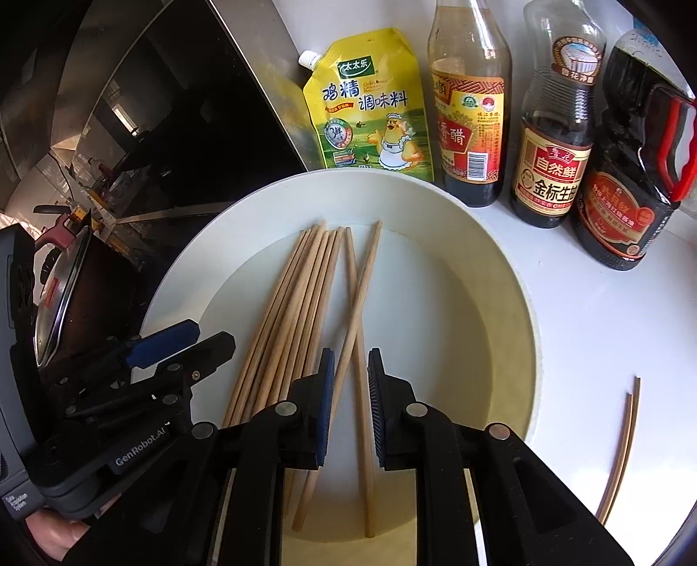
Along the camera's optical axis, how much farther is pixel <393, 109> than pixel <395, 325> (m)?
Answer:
0.029
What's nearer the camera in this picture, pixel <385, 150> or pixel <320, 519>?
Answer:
pixel <320, 519>
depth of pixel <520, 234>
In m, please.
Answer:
0.212
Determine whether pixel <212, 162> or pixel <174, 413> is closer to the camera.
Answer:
pixel <174, 413>
